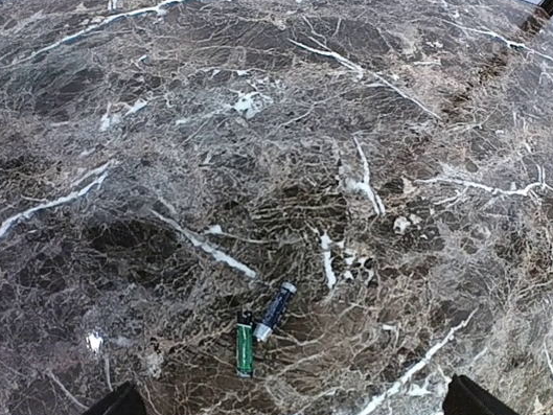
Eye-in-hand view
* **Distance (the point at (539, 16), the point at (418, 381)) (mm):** 735
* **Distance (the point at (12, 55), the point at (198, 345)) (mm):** 329
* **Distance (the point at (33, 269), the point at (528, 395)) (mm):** 418
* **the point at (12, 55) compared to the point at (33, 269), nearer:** point at (33, 269)
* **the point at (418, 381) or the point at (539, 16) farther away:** point at (539, 16)
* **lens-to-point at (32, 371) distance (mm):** 186
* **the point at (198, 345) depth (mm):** 216
